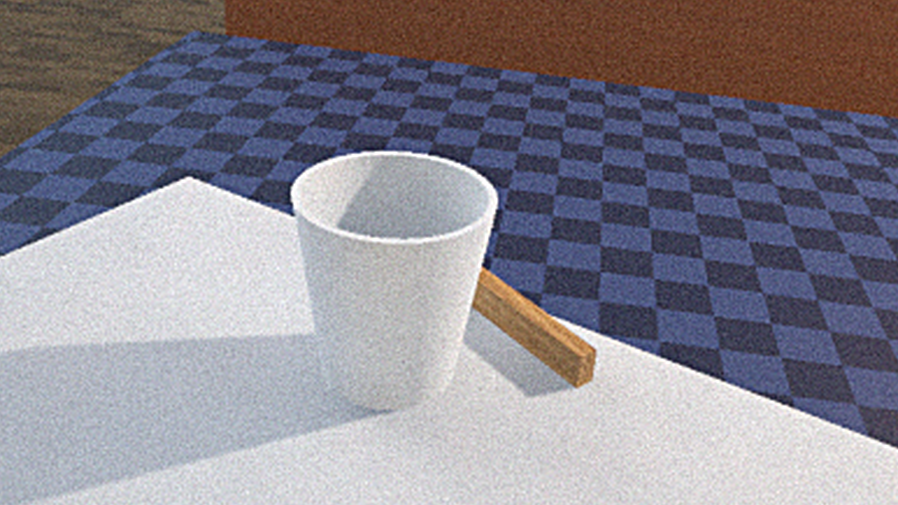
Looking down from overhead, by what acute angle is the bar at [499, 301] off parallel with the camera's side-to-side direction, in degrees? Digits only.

54

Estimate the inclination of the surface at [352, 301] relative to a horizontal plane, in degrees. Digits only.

82

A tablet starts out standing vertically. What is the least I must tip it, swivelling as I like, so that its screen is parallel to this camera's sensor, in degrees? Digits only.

30

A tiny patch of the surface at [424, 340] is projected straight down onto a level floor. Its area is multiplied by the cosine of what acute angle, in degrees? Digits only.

82

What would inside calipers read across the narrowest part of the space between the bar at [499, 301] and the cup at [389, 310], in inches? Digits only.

1.1

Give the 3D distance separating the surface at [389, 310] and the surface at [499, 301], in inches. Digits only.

3.5

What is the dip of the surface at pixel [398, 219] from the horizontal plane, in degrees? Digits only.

81

